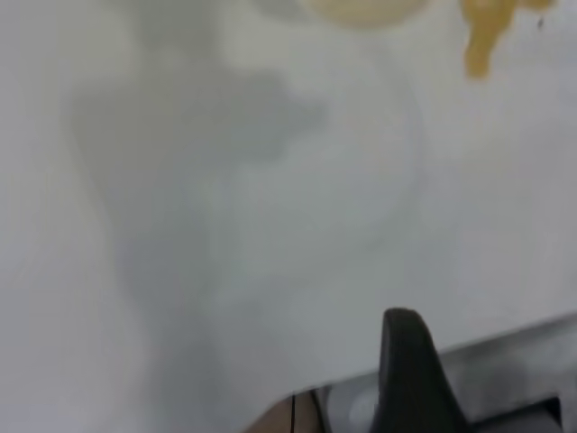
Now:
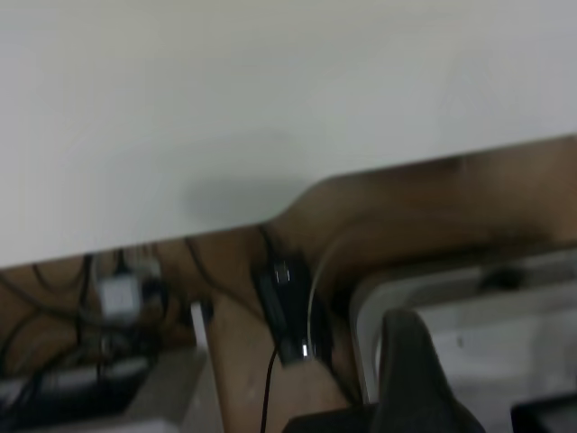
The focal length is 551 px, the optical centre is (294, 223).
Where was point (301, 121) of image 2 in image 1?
[254, 353]
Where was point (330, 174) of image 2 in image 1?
[283, 391]
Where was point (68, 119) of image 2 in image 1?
[35, 382]
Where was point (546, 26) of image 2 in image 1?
[464, 253]
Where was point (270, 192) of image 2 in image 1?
[231, 412]
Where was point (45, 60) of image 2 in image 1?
[4, 338]
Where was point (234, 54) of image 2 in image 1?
[187, 308]
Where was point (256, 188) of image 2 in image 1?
[218, 411]
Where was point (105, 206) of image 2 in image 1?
out of view
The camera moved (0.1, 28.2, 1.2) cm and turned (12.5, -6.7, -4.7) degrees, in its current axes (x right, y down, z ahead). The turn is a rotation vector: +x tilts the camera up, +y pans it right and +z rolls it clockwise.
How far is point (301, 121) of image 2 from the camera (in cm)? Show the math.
Match in image 1: (254, 353)
Lens distortion: small
Corrected for the turn = (254, 353) rotated by (-12.5, 6.7, 4.7) degrees = (302, 487)
Parallax in y = 487 - 121 = 366 px
Pixels from centre = 487 - 223 = 264 px
Depth = (focal length * move down - pixels from centre * move ahead) / parallax = (551 * 28.2 - 264 * 1.2) / 366 = (15538.2 - 316.8) / 366 = 15221.4 / 366 = 41.6 cm
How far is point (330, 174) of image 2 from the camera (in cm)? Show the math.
Match in image 1: (283, 391)
Lens distortion: small
Corrected for the turn = (283, 391) rotated by (-12.5, 6.7, 4.7) degrees = (329, 536)
Parallax in y = 536 - 174 = 362 px
Pixels from centre = 536 - 223 = 313 px
Depth = (focal length * move down - pixels from centre * move ahead) / parallax = (551 * 28.2 - 313 * 1.2) / 362 = (15538.2 - 375.6) / 362 = 15162.6 / 362 = 41.9 cm
